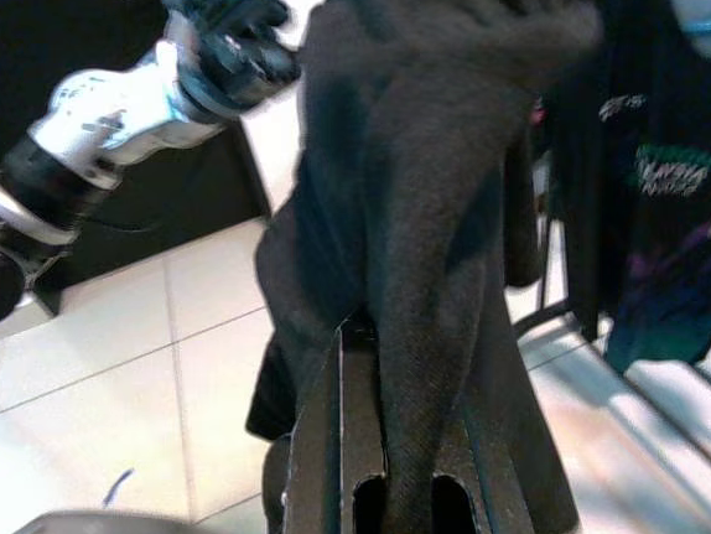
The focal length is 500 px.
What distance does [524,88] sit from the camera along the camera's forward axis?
0.081 meters

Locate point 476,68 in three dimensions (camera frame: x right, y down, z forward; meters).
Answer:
(0.019, -0.031, 0.078)

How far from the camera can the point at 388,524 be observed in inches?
2.44

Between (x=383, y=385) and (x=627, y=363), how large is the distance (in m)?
0.886

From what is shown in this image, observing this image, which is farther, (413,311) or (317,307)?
(317,307)

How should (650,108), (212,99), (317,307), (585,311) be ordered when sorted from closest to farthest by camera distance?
(317,307), (212,99), (650,108), (585,311)

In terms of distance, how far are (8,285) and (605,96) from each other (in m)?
0.643

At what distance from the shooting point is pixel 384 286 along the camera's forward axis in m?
0.073

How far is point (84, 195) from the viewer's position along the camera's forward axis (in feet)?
1.046

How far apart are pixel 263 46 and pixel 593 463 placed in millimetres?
982

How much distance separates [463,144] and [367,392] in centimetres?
3.9

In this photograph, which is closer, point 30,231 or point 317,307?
point 317,307

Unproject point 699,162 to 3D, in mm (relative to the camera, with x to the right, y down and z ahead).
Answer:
(414, -126, 613)

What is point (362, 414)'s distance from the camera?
0.233 ft

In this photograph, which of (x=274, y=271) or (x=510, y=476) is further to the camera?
(x=274, y=271)

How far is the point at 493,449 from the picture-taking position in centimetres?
7.1

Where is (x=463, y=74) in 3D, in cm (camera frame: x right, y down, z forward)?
(1.7, -3.0, 7.8)

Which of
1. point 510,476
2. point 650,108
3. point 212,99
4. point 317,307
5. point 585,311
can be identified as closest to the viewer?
point 510,476

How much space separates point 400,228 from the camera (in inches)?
2.84

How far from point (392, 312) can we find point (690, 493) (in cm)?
107.8

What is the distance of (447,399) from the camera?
0.072 meters

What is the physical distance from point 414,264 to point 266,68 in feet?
0.730

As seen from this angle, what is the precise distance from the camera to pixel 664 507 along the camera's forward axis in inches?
34.96
